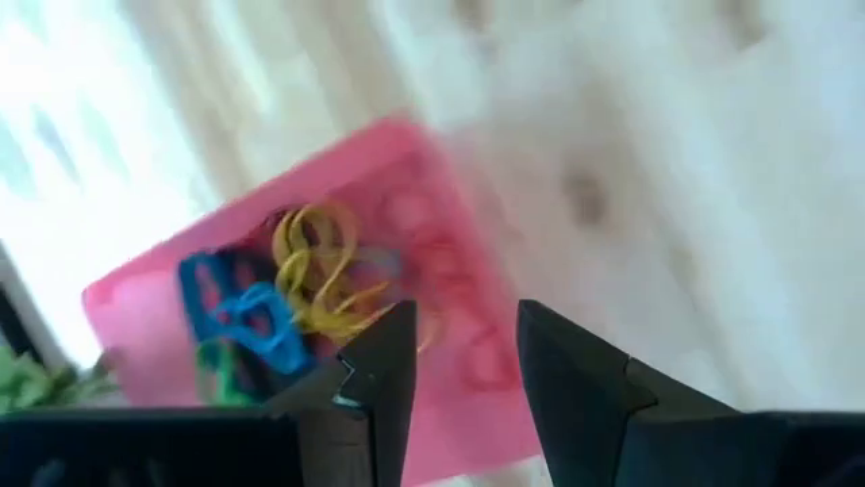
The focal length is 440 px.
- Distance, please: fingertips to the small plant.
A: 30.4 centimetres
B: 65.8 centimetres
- A
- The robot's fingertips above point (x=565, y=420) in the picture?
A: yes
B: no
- A
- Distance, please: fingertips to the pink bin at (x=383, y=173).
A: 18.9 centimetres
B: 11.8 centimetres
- A
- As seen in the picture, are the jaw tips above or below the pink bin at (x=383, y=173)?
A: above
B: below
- B
